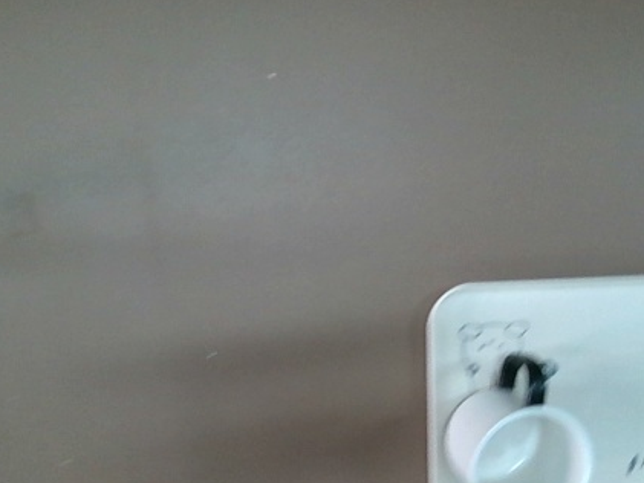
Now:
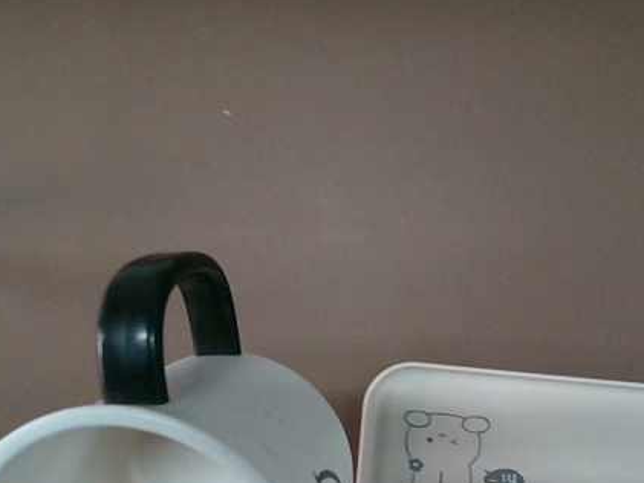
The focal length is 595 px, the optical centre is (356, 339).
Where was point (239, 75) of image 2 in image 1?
[280, 38]
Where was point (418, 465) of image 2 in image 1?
[476, 368]
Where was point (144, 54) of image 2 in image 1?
[183, 21]
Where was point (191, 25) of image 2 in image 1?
out of view
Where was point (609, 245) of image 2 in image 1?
[606, 167]
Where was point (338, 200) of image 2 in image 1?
[384, 150]
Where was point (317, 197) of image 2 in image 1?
[365, 149]
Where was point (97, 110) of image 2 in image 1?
[142, 81]
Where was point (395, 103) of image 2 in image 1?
[424, 57]
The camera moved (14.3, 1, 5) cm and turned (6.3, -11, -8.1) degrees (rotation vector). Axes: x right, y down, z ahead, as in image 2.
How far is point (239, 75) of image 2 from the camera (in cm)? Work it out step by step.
In image 1: (280, 38)
Lens distortion: small
Without the rotation = (280, 38) rotated by (-6.3, 11, 8.1) degrees = (432, 117)
Parallax in x = 432 - 239 = 193 px
Pixels from centre = 432 - 356 = 76 px
Depth = (focal length * move right - pixels from centre * move ahead) / parallax = (595 * 14.3 - 76 * 5) / 193 = (8508.5 - 380) / 193 = 8128.5 / 193 = 42.1 cm
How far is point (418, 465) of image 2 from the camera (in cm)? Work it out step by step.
In image 1: (476, 368)
Lens distortion: small
Without the rotation = (476, 368) rotated by (-6.3, 11, 8.1) degrees = (593, 464)
Parallax in x = 593 - 418 = 175 px
Pixels from centre = 593 - 356 = 237 px
Depth = (focal length * move right - pixels from centre * move ahead) / parallax = (595 * 14.3 - 237 * 5) / 175 = (8508.5 - 1185) / 175 = 7323.5 / 175 = 41.8 cm
